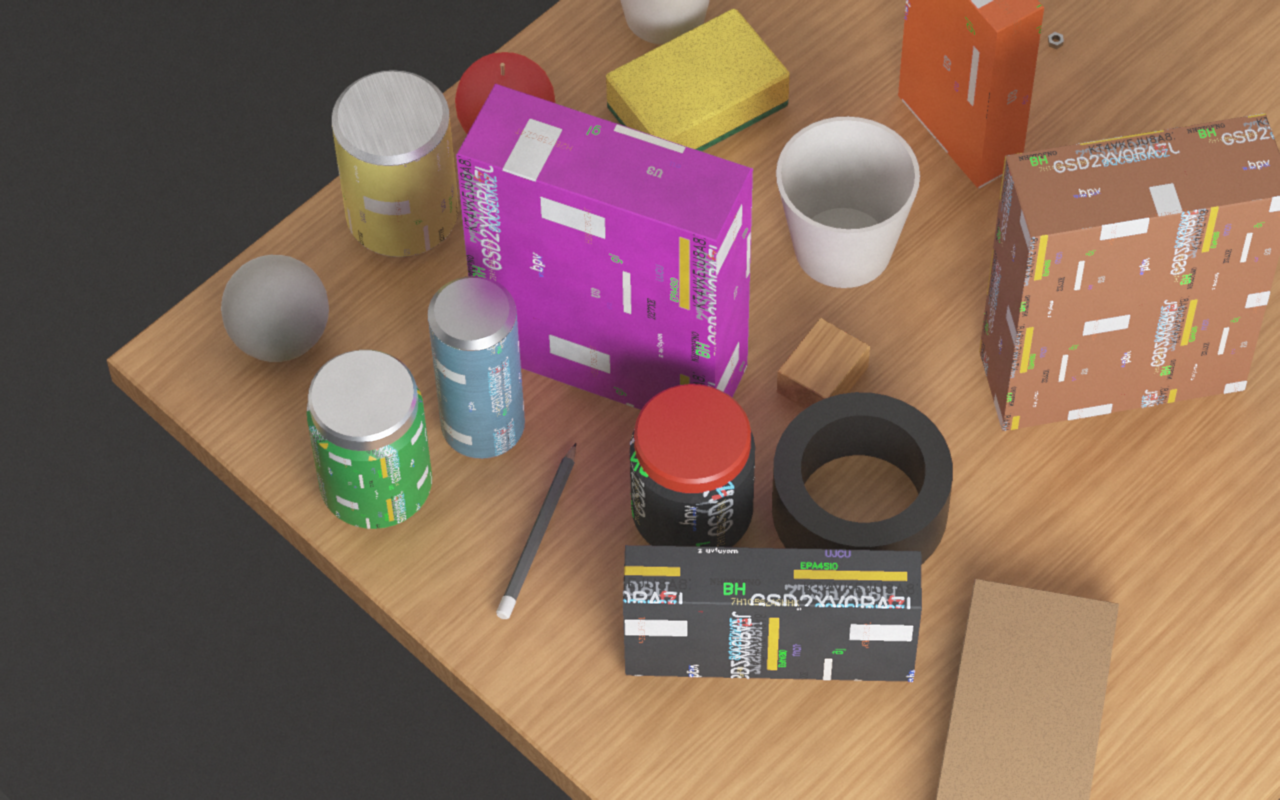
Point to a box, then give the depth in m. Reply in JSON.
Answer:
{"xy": [771, 613], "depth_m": 1.989}

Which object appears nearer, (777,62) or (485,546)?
(485,546)

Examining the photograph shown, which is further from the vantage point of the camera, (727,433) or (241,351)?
(241,351)

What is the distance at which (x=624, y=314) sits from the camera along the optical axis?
2074mm

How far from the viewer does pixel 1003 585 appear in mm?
2060

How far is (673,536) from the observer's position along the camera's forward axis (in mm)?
2076

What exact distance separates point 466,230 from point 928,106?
36.0 centimetres

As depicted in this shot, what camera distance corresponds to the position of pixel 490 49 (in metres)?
3.252

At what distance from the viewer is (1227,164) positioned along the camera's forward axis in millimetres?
1994

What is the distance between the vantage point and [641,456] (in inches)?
80.12

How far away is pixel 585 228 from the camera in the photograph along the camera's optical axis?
201.2 cm

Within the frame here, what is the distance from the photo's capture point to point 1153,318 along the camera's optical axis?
2.068m

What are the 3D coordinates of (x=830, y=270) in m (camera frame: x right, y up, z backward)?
(0.122, 0.083, -2.187)

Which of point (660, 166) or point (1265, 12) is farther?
point (1265, 12)

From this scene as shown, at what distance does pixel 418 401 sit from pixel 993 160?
431 millimetres

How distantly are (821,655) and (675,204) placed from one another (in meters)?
0.283

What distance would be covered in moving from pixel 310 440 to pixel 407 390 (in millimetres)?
132

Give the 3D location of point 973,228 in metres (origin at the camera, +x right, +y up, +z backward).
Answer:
(0.218, 0.112, -2.232)
